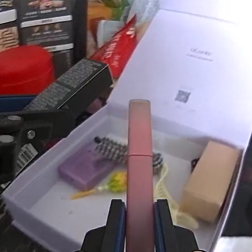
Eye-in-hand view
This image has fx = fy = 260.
From this photo, how wide is the tan rectangular box at x=210, y=184? Report lengths in centimetres. Digits only.

4.7

Based on this photo, what's the distance between the tan rectangular box at x=210, y=184 and the slim dusty-pink case at x=139, y=188? Report lengths in centimetres. Digits only.

17.3

How far away does the tan rectangular box at x=210, y=184 sit from the point where this was shot? Report lengths in centimetres. Digits only.

27.7

